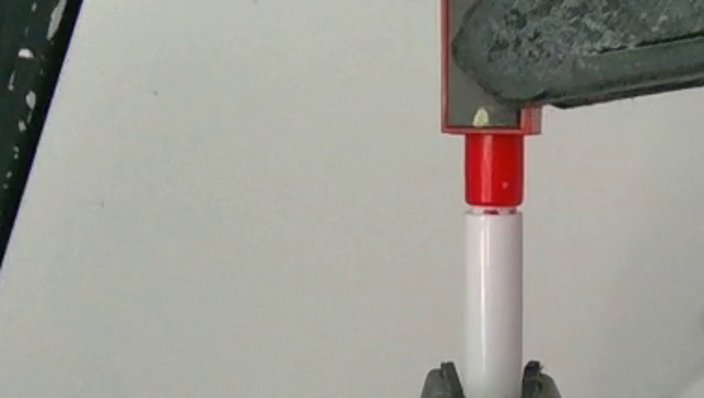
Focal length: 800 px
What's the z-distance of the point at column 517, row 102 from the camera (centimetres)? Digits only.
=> 11.0
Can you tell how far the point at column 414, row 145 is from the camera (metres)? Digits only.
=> 0.367
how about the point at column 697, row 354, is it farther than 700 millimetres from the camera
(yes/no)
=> no
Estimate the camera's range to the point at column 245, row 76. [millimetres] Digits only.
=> 358
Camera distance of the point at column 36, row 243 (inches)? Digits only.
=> 13.8
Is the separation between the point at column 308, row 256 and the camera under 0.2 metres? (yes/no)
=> no
